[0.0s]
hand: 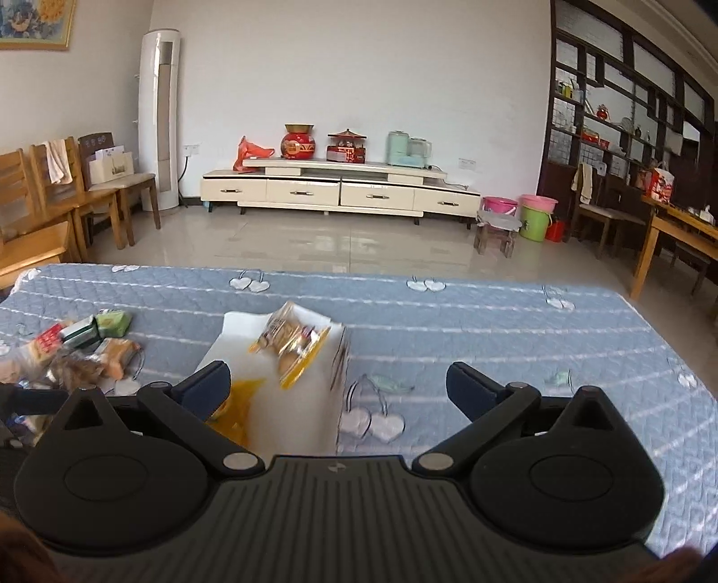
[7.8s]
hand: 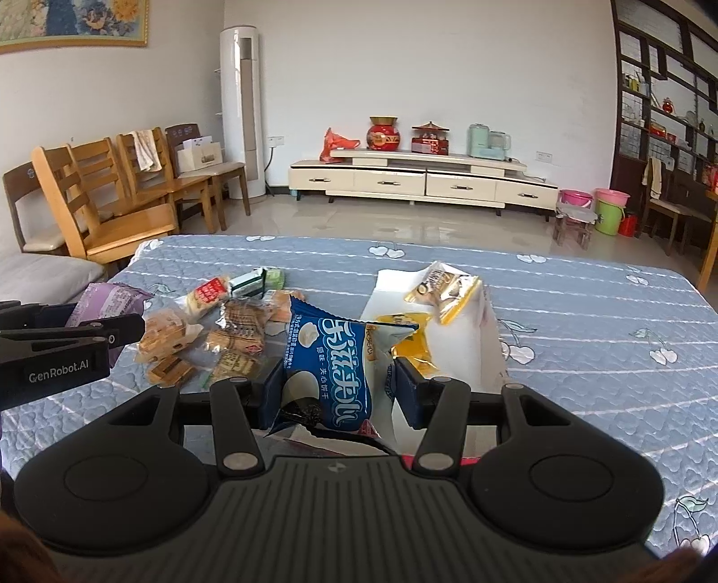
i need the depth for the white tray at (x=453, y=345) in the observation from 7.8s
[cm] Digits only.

35.5

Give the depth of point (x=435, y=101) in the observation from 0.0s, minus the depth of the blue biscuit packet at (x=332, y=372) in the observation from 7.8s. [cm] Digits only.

204.7

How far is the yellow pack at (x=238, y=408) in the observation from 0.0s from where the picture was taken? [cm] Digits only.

26.4

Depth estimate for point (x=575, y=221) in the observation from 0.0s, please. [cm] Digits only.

223.4

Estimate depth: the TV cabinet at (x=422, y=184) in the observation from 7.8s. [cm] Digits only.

232.7

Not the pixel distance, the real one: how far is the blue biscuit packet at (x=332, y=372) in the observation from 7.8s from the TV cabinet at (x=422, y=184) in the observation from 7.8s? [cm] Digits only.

240.5

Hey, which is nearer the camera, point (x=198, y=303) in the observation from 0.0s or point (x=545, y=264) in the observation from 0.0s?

point (x=198, y=303) in the observation from 0.0s

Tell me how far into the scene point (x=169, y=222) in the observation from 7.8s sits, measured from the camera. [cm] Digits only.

104.7

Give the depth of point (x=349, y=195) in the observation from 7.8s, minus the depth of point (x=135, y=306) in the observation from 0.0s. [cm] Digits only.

210.1

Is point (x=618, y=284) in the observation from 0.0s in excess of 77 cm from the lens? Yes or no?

Yes

